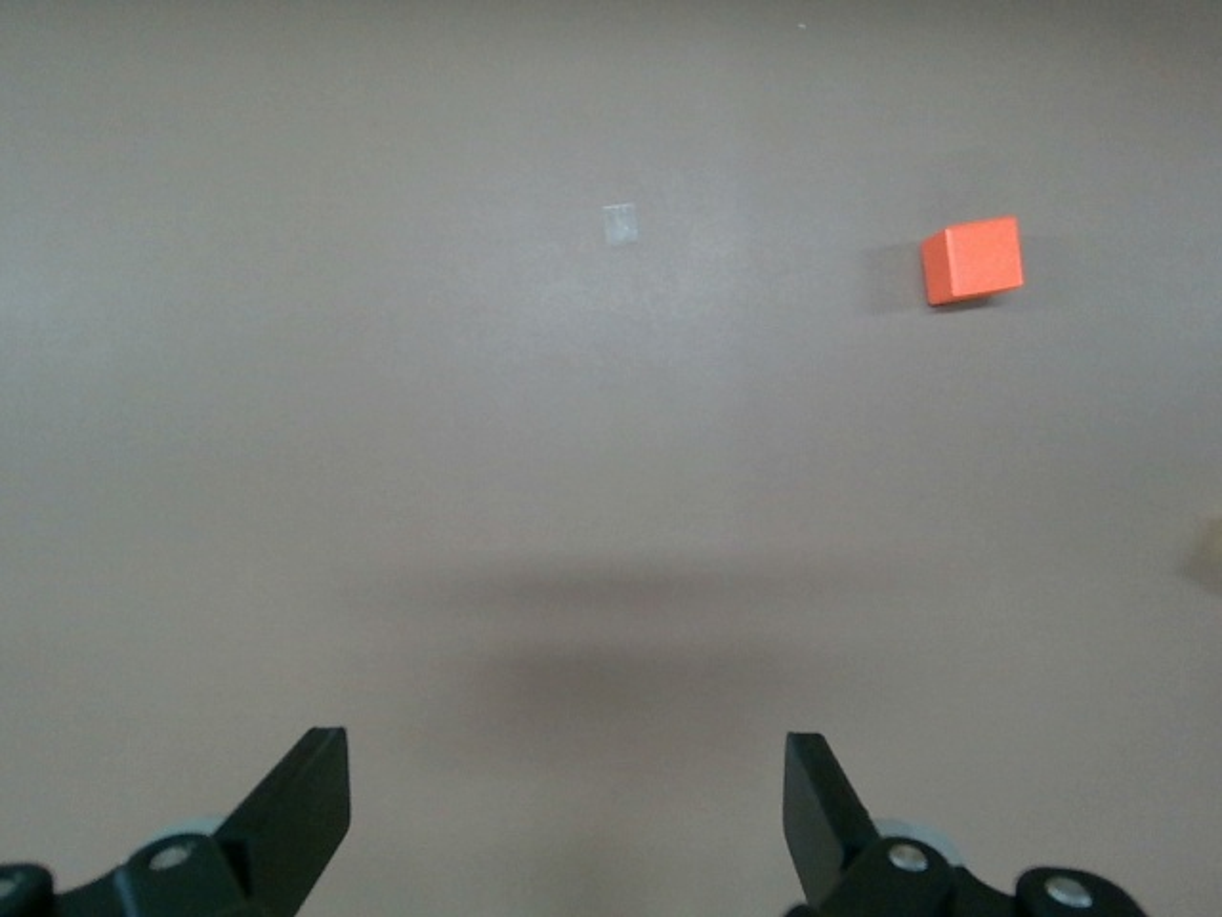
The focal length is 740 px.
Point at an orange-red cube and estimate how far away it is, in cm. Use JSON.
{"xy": [974, 258], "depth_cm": 51.8}
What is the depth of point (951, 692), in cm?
58.7
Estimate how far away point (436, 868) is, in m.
0.61
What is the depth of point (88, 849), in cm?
62.4
